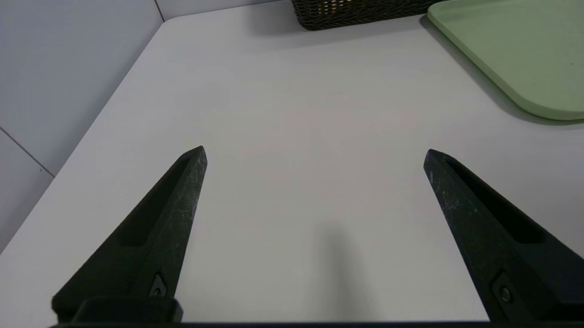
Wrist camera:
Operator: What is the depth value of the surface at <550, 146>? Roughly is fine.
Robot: 0.22 m
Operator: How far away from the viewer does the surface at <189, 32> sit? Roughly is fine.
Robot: 0.50 m
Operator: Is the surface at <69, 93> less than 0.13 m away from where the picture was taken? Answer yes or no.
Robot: no
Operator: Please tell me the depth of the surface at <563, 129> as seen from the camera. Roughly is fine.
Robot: 0.23 m
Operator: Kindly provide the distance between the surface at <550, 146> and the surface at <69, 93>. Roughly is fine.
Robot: 0.46 m
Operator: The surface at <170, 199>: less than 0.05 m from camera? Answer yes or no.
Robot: no
